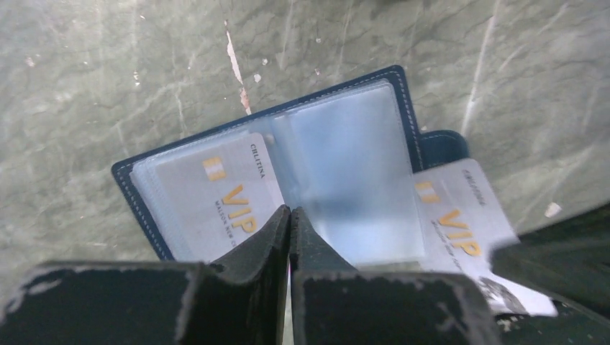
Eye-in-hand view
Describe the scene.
An open card holder with dark blue edges and clear sleeves lies on a worn, scratched grey surface. A pale card marked VIP is in its left side, and another is at the right by the dark gripper. Dark gripper parts fill the bottom of the view.
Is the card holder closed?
No, it is lying open.
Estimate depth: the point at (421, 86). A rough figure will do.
About 168 mm
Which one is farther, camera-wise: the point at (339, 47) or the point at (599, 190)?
The point at (599, 190)
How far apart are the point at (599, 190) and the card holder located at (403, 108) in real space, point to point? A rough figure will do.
About 149 mm
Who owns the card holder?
Can't tell from the photo.
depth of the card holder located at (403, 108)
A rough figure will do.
About 166 mm
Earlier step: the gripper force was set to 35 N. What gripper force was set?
35 N
